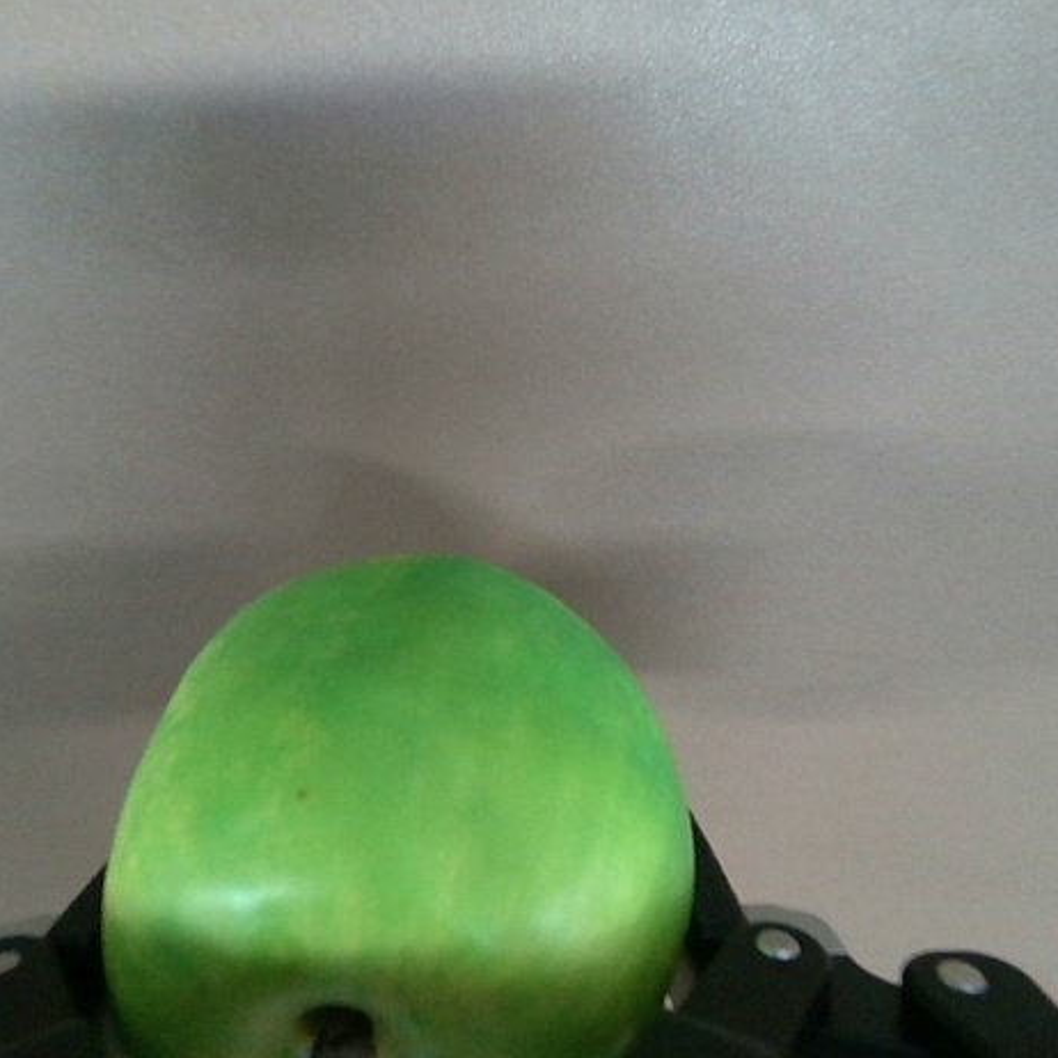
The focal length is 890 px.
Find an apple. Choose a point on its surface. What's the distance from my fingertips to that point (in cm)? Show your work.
Where the fingertips would meet: at (418, 834), depth ≈ 16.4 cm
Apple: at (404, 834), depth ≈ 9.7 cm
Ahead = object depth − fingertip depth = 9.7 − 16.4 = -6.7 cm
Right of the fingertips ≈ 0.3 cm
Down from the fingertips ≈ -2.4 cm
Total distance = √(ahead² + right² + down²) = √((-6.7)² + 0.3² + (-2.4)²) = 7.1 cm
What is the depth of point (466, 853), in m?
0.096
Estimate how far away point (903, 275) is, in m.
0.178
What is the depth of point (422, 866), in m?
0.095
